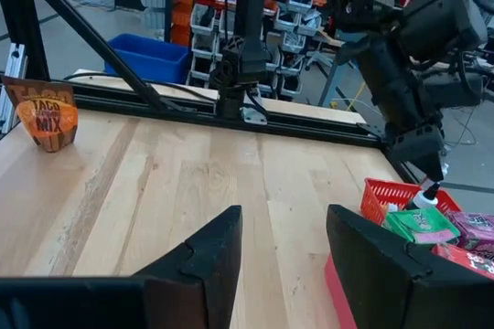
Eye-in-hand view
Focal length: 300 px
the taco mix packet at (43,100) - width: 8.5cm
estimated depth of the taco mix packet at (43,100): 41.0cm
